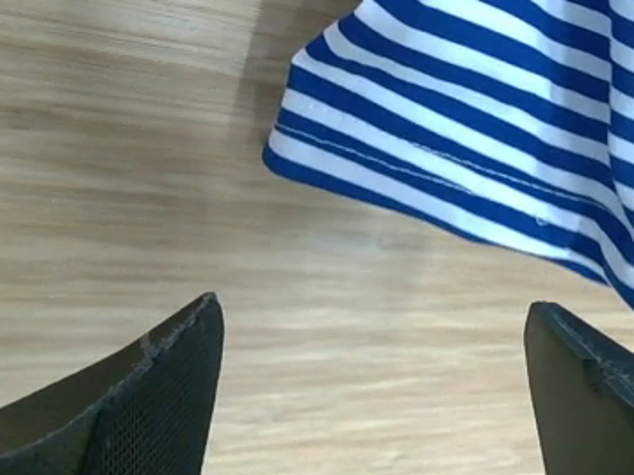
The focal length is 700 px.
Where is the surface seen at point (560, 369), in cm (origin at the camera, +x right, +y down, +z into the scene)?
(4.3, 2.3, 12.0)

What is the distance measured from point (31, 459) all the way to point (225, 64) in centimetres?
10.2

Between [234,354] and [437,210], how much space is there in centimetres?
6.4

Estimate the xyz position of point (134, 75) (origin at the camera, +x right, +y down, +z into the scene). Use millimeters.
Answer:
(-38, -34, 151)

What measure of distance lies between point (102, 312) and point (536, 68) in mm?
113

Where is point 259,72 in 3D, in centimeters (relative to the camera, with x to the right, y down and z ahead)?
(-1.3, -3.7, 15.9)

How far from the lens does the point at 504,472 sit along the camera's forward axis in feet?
0.77

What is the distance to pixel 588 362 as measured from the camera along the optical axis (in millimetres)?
105

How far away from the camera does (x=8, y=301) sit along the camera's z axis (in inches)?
6.22

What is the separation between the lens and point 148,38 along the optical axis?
0.15m

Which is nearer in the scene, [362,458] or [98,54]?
[98,54]

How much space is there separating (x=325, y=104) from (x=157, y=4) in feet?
0.13

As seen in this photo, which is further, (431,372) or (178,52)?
(431,372)

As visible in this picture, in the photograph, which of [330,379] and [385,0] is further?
[330,379]

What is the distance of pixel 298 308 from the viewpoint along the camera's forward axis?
0.602 feet

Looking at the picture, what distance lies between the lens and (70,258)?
159 mm

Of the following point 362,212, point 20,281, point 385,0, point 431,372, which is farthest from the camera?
point 431,372

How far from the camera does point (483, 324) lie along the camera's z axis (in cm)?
20.8

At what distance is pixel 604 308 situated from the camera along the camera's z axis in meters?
0.22

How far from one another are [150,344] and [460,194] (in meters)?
0.08

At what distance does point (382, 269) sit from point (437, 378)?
0.143ft

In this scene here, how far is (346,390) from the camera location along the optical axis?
19.8cm

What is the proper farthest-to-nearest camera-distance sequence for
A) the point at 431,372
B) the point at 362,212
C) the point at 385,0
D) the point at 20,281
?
the point at 431,372
the point at 362,212
the point at 20,281
the point at 385,0
